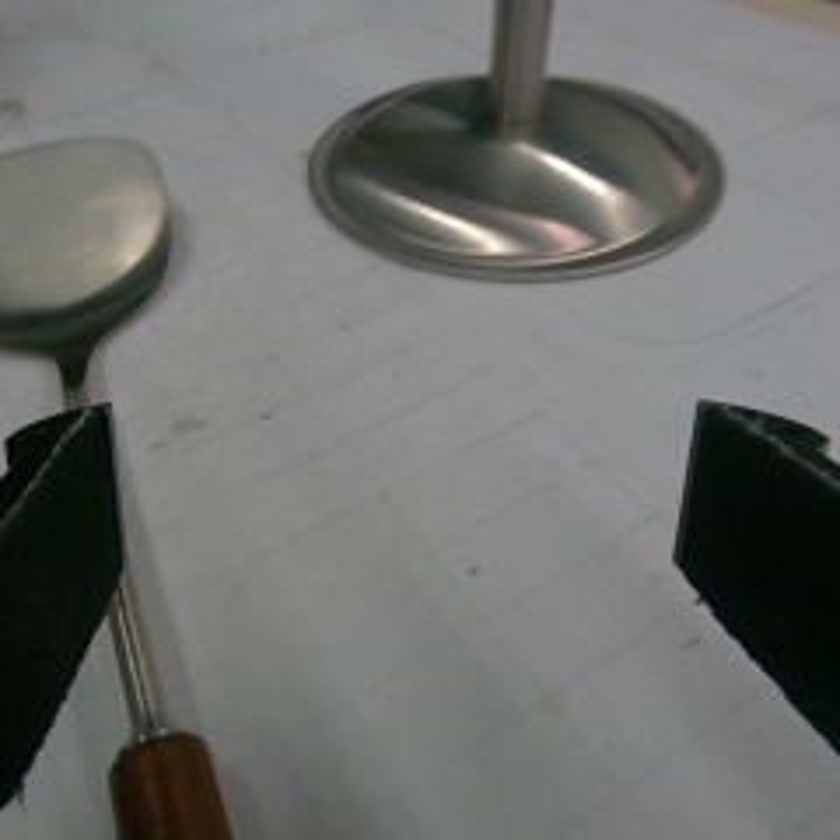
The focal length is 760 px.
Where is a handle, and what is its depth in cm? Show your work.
Pixel: (166, 782)
Edges: (112, 800), (216, 783)
Apparent span = sqrt((216 - 112)^2 + (800 - 783)^2) = 105 px
Actual span ≈ 1.7 cm
Depth = focal length * actual span / apparent span = 760 * 1.7 / 105 = 12.3 cm
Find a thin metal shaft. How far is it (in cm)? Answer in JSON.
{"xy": [519, 78], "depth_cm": 25.5}
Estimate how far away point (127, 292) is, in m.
0.237
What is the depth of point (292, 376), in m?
0.213
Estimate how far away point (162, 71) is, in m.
0.368
